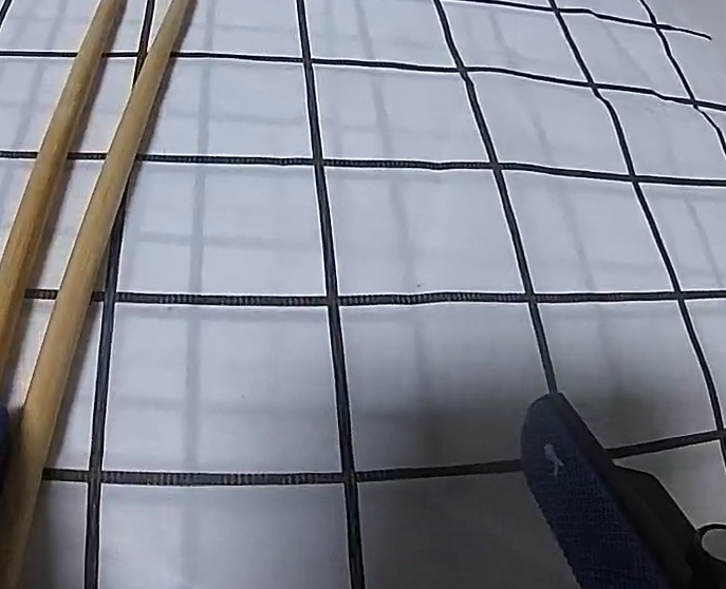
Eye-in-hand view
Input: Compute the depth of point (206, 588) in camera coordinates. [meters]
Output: ~0.102 meters
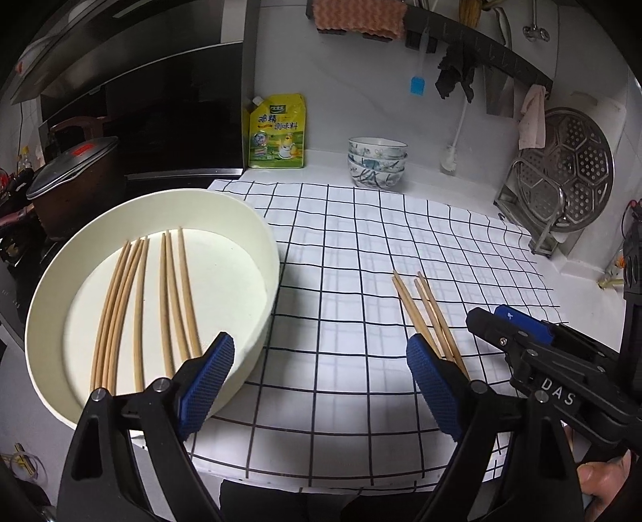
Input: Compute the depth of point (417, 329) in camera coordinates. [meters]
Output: ~0.245 meters
